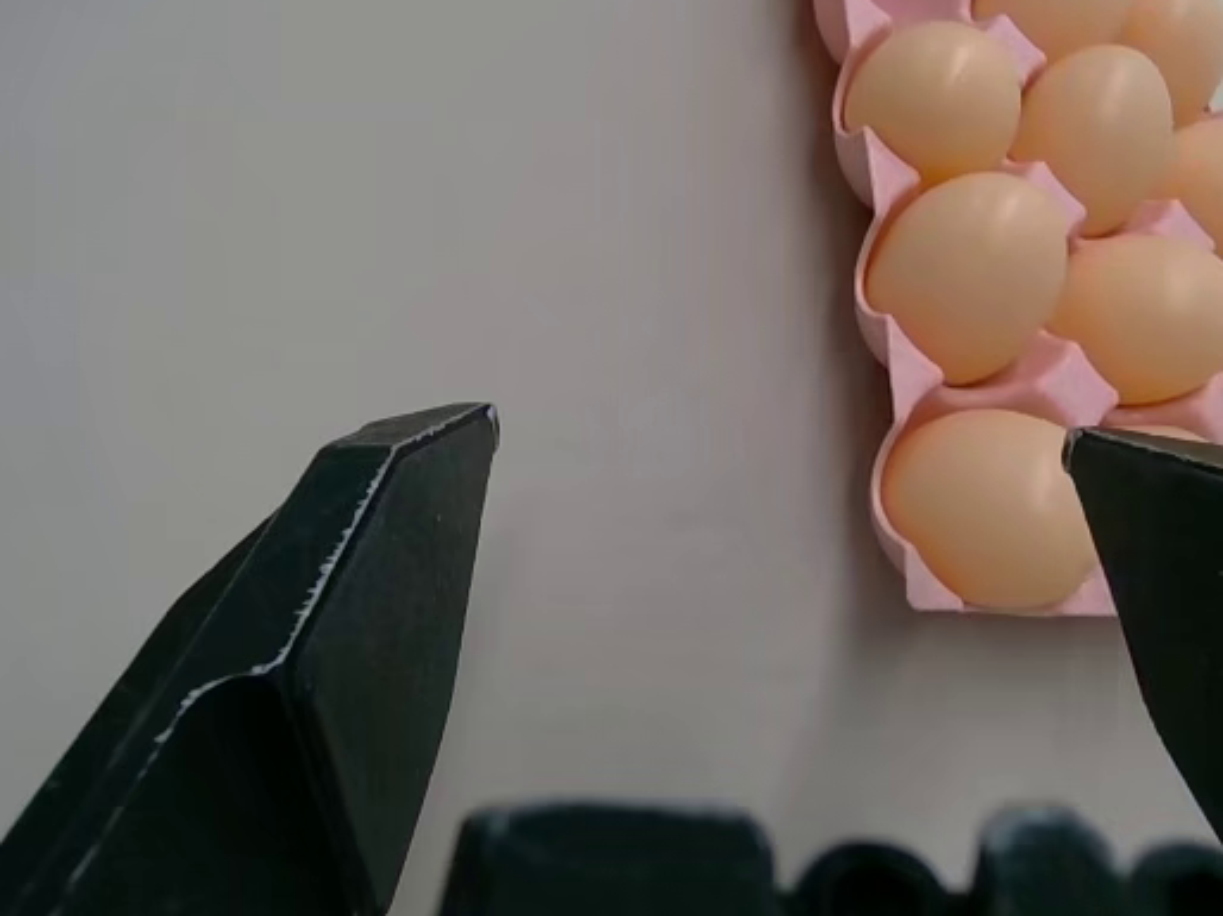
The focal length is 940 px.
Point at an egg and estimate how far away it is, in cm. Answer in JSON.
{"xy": [941, 500], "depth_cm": 18.0}
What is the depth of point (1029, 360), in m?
0.204
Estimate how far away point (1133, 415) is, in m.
0.215
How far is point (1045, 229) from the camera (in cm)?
19.1
